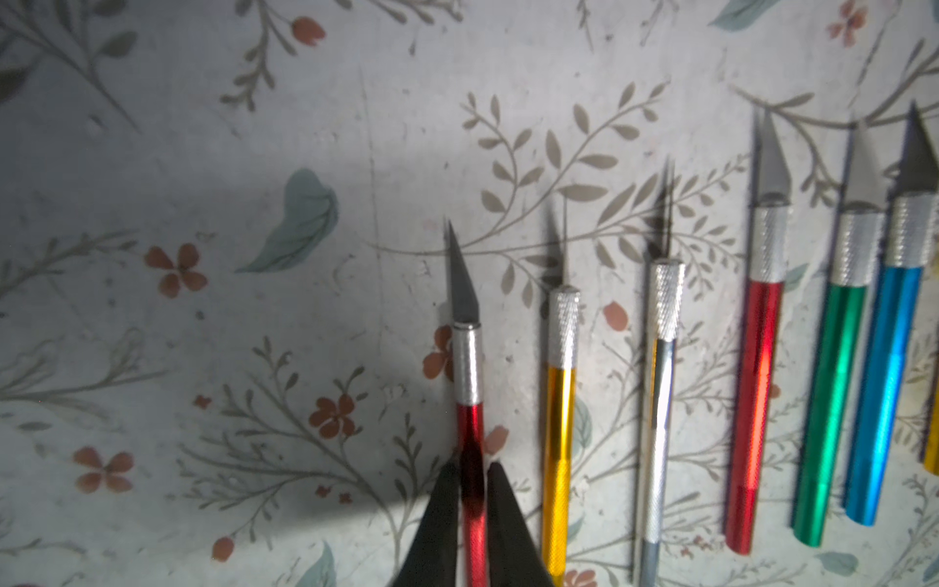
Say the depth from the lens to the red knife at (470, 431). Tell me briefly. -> Around 3.6 in.
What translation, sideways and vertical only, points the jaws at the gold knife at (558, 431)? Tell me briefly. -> Jog 1.0 in to the right and 0.5 in up.
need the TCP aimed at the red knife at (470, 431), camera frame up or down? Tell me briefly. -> Needs to go up.
